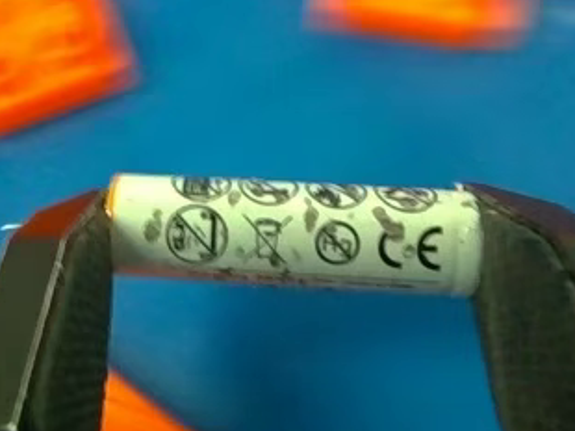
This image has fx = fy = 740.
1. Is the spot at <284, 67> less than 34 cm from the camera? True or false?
True.
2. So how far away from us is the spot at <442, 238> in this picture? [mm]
The depth is 99 mm.
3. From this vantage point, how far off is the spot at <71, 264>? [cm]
About 7.7 cm.
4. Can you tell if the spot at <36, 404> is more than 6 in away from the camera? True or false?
False.
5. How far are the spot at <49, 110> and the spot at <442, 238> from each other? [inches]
I get 3.3 in.
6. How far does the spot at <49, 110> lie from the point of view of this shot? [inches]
Maybe 5.6 in.
